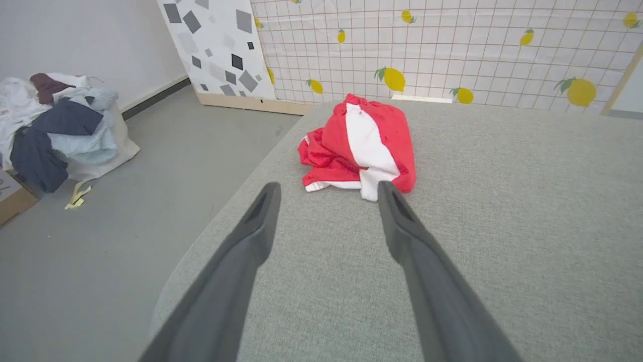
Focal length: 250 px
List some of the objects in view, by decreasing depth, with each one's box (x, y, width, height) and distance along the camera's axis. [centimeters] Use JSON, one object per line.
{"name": "yellow strap", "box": [65, 182, 26, 28], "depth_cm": 99.4}
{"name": "red and white cloth", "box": [298, 94, 118, 108], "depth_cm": 29.0}

